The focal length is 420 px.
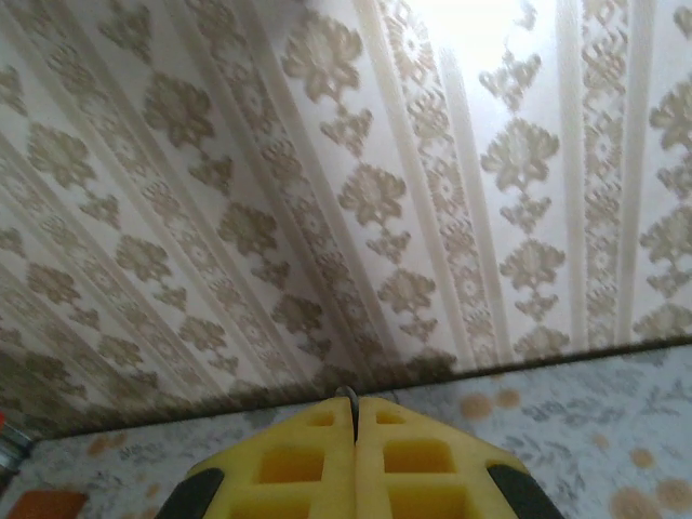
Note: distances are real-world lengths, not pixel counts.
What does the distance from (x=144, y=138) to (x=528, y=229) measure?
1.274 ft

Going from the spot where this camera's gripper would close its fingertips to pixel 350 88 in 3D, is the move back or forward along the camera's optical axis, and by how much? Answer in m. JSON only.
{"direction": "forward", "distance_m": 0.263}

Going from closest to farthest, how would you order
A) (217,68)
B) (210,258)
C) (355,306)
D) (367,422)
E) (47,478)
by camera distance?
(367,422), (217,68), (210,258), (355,306), (47,478)

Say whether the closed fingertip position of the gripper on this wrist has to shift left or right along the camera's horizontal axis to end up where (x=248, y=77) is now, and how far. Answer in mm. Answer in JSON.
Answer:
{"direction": "left", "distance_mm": 87}

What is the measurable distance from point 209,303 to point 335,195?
22.8cm

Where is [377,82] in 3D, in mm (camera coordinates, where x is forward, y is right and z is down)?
(352, 24, -148)

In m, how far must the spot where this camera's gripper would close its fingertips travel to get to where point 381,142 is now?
0.326

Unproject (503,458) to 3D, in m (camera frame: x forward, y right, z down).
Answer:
(0.065, 0.024, 0.031)

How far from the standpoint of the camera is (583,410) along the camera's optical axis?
479 mm

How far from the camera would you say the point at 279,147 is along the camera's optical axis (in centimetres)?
39.4

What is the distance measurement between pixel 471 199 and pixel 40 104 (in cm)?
41.3

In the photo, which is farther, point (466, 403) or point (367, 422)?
point (466, 403)

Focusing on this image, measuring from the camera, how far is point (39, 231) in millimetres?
476

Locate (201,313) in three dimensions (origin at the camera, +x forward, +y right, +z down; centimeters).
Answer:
(54.1, -18.9, 6.9)

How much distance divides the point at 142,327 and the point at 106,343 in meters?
0.076

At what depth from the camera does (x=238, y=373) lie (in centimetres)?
61.4

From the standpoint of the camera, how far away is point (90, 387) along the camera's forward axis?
0.666 meters

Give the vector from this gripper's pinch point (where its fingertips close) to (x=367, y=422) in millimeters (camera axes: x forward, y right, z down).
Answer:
(-14, 2, -5)

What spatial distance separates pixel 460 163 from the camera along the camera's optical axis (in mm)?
393

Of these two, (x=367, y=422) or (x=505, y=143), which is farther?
(x=505, y=143)

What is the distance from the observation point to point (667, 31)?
1.032 feet

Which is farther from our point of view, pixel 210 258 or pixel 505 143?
pixel 210 258

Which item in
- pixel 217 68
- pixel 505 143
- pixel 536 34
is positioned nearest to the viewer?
pixel 536 34

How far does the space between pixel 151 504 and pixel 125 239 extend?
375mm

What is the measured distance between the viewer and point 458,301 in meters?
0.499

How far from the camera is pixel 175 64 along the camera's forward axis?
0.353 m

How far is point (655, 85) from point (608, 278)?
0.208 metres
